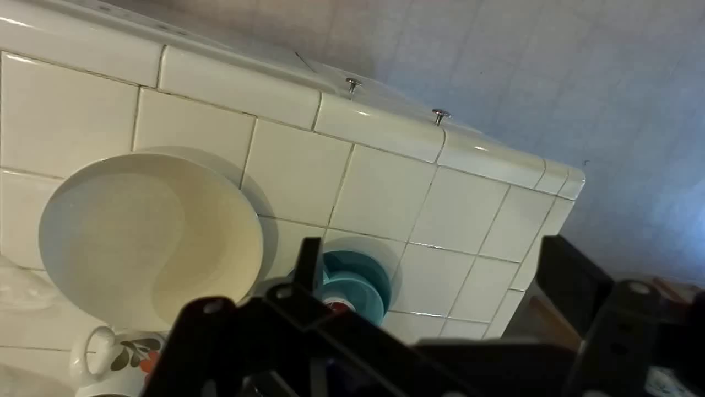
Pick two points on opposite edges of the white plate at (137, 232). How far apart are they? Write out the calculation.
Actual size ≈ 21.3 cm
Edges: (51, 278), (244, 198)
Size in pixels = √((244 - 51)² + (278 - 198)²) = 209 px
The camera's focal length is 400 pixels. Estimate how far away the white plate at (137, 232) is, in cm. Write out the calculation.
Distance from the camera = focal length · actual size / size in pixels = 400 · 21.3 / 209 = 40.8 cm
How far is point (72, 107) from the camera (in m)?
0.39
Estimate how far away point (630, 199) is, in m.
1.78
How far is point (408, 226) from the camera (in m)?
0.52
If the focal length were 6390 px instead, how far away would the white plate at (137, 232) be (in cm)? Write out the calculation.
Distance from the camera = focal length · actual size / size in pixels = 6390 · 21.3 / 209 = 651.2 cm
